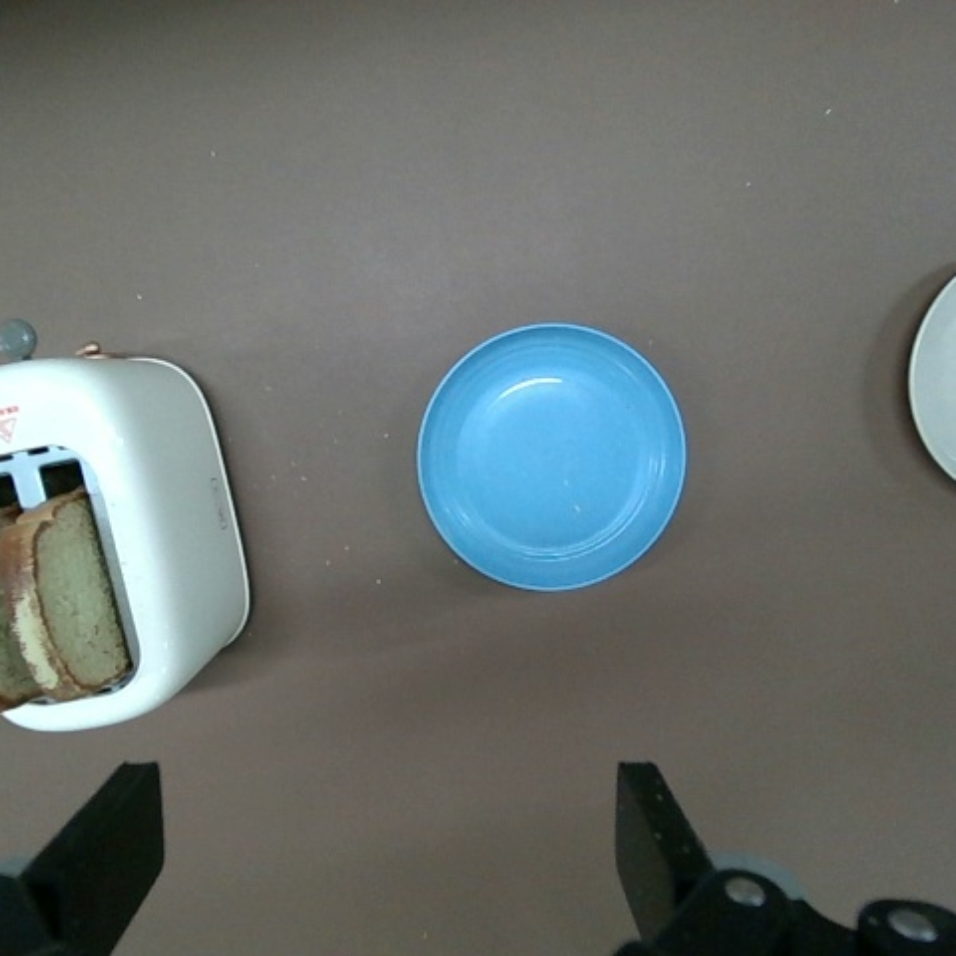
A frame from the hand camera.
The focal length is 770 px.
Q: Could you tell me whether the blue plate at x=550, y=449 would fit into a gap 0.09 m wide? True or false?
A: False
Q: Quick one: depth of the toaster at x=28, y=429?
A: About 0.438 m
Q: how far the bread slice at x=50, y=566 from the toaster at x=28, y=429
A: About 0.089 m
